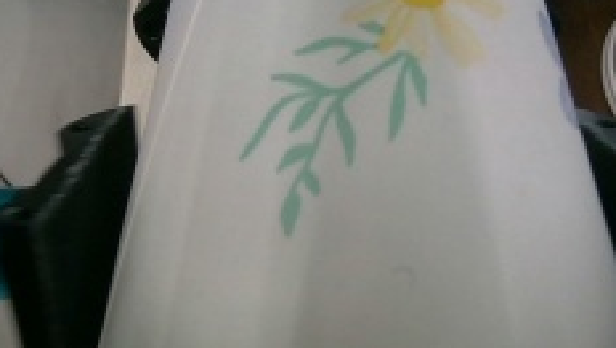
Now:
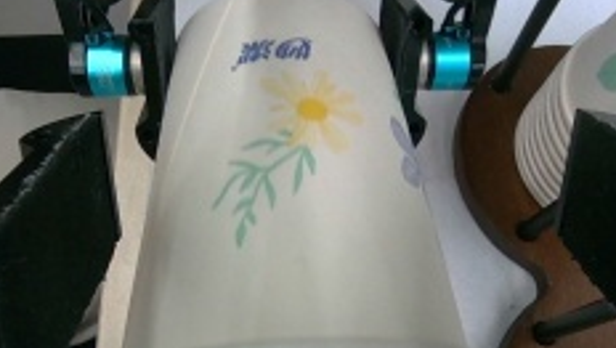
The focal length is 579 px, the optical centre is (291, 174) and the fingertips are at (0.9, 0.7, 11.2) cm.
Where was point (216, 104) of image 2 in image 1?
out of view
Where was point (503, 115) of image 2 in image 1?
[590, 23]
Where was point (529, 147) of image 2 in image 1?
out of view
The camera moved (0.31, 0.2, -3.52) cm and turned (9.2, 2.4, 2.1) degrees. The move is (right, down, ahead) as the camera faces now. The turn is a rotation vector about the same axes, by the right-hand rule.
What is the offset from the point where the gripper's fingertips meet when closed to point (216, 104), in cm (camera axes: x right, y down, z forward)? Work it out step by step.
In image 1: out of view, so can't triangulate
Depth ≈ 11.0 cm
Right of the camera = (x − centre x) × depth ÷ focal length = (216 − 291) × 11.0 ÷ 579 = -1.4 cm
Down from the camera = (y − centre y) × depth ÷ focal length = (104 − 174) × 11.0 ÷ 579 = -1.3 cm
From the fingertips = (right, down, depth) − fingertips = (-1.4, -1.3, 11.0) − (0.9, 0.7, 11.2) = (-2.3, -2.0, -0.2) cm
Between the fingers? no
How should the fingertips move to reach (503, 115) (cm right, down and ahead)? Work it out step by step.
In image 1: (590, 23)
Lens distortion: small
Without the rotation = (590, 23) rotated by (-9.2, -2.4, -2.1) degrees = (548, 111)
Parallax in x = 548 − 503 = 45 px
Pixels from centre = 548 − 291 = 257 px
Depth = (focal length × move right − pixels from centre × move ahead) ÷ parallax = (579 × 0.31 − 257 × (-3.52)) ÷ 45 = (179.49 − (-904.64)) ÷ 45 = 1084.13 ÷ 45 = 24.1 cm
Right of the camera = (x − centre x) × depth ÷ focal length = (503 − 291) × 24.1 ÷ 579 = 8.8 cm
Down from the camera = (y − centre y) × depth ÷ focal length = (115 − 174) × 24.1 ÷ 579 = -2.5 cm
From the fingertips = (right, down, depth) − fingertips = (8.8, -2.5, 24.1) − (0.9, 0.7, 11.2) = (7.9, -3.2, 12.9) cm
Between the fingers? no
